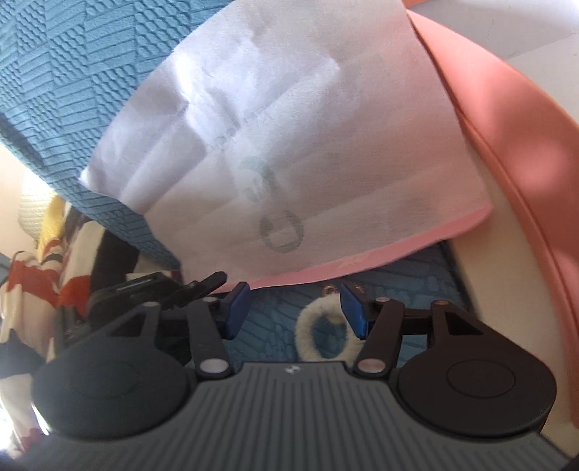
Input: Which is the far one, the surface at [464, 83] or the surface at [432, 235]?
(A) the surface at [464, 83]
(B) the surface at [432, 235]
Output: (B)
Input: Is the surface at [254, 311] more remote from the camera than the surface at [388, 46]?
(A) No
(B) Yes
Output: (B)
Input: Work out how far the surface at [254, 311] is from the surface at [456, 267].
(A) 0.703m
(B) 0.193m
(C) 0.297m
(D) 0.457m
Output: (B)
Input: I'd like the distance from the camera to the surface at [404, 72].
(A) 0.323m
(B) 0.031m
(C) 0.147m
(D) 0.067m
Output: (C)
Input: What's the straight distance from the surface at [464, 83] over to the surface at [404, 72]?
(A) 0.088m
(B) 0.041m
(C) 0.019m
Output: (B)
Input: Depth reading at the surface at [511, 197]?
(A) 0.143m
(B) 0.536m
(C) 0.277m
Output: (A)
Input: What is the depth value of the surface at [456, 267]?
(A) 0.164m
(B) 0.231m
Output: (A)
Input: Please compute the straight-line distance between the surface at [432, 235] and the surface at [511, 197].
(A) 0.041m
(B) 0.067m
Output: (B)
